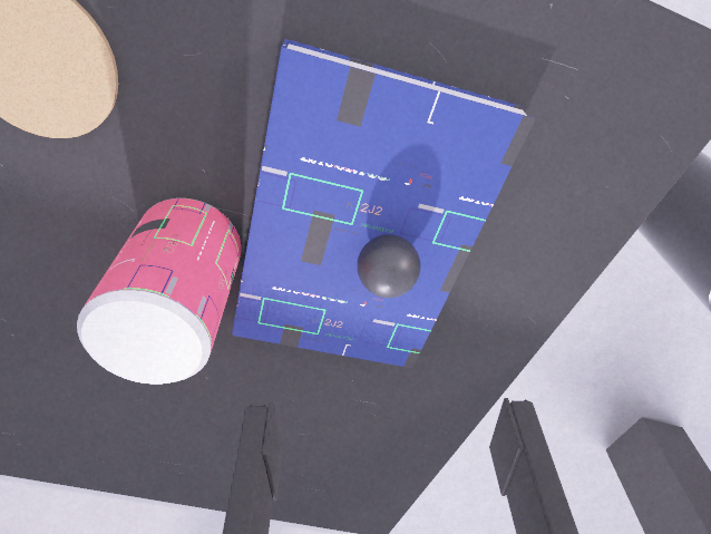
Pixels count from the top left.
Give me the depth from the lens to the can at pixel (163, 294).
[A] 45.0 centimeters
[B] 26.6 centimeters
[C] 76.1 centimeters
[B]
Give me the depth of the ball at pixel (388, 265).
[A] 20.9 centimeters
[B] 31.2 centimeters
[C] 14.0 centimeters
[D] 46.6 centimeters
[B]
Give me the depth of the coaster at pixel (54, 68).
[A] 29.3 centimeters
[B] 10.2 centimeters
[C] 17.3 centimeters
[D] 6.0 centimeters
[A]
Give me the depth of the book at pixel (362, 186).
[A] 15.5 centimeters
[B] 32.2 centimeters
[B]
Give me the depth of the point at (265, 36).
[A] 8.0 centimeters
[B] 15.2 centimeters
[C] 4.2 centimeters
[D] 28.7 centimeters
[D]
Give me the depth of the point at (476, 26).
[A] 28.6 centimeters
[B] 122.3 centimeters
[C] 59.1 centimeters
[A]
